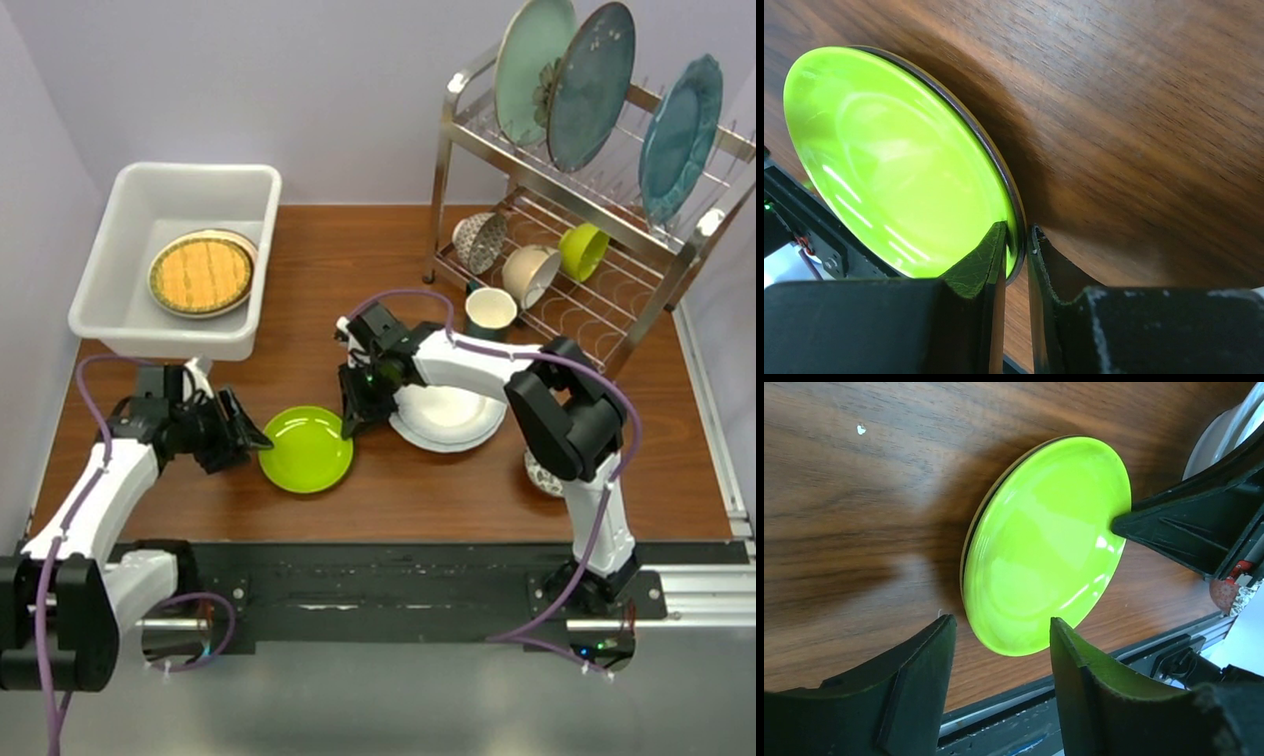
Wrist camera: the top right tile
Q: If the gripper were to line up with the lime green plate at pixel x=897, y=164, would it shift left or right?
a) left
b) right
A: a
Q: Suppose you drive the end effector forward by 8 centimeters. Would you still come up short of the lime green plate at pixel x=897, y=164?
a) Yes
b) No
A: b
